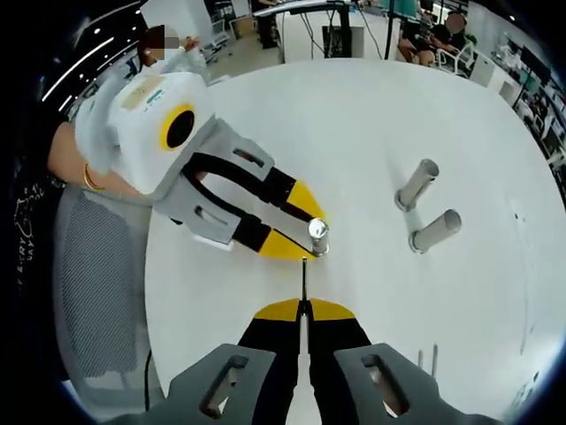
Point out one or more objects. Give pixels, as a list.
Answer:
- cotter pin (303,282)

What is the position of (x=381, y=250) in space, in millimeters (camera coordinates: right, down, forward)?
(84, 33, 166)

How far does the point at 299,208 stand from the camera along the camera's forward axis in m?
0.14

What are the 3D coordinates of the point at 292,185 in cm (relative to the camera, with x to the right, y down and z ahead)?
(-0.2, -2.4, 14.4)

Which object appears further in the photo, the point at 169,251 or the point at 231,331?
the point at 169,251

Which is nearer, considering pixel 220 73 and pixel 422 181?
pixel 422 181

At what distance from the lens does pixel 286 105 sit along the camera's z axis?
27.1 centimetres

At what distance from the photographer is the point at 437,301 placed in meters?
0.14

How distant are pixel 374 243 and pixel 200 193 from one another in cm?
15.9

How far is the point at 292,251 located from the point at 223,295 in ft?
0.32

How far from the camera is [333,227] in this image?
182 millimetres

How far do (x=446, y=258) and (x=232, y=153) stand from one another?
230 millimetres

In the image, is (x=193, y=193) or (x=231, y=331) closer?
(x=193, y=193)

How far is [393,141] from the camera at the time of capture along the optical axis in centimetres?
21.4

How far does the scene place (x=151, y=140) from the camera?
6.4cm

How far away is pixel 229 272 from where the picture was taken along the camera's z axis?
18.0 centimetres

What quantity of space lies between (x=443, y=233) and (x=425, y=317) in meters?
0.09

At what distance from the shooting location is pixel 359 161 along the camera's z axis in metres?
0.21
